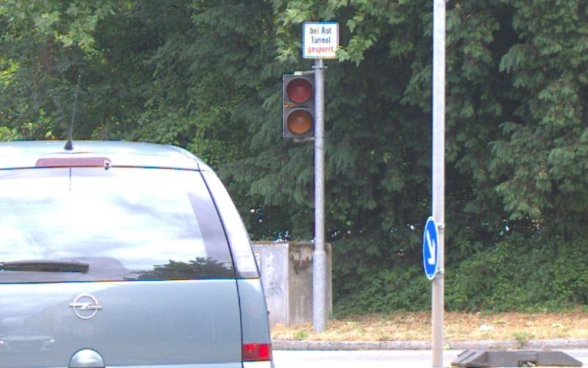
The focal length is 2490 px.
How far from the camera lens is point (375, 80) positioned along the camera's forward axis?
30.2 meters

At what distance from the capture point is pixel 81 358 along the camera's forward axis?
356 inches

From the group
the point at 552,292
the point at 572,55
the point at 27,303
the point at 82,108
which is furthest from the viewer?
the point at 82,108

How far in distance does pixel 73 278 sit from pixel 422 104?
20.4m

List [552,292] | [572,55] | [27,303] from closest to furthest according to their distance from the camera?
1. [27,303]
2. [572,55]
3. [552,292]

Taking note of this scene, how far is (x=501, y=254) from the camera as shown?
31168 millimetres

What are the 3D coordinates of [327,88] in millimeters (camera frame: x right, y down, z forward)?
(392, -1128, 29569)

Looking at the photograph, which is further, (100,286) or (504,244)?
(504,244)

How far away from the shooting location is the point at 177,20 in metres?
33.4

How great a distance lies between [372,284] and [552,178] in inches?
144

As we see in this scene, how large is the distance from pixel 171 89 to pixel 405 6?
6.03 meters

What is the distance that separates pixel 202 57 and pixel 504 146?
5.01 m

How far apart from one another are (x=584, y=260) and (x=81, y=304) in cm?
2148

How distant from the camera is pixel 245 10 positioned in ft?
103

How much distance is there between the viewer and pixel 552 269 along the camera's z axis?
30321 mm

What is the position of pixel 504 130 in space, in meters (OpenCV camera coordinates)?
(2.49, -0.63, 29.70)

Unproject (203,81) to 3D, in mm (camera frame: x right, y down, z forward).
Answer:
(-1250, -1399, 34182)

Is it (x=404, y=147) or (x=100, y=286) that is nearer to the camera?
(x=100, y=286)

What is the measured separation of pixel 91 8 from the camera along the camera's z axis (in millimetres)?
34323

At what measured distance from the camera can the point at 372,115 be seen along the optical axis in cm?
3079

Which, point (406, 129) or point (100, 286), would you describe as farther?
point (406, 129)

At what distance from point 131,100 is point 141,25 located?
1.15 m

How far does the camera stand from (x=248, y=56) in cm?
3177
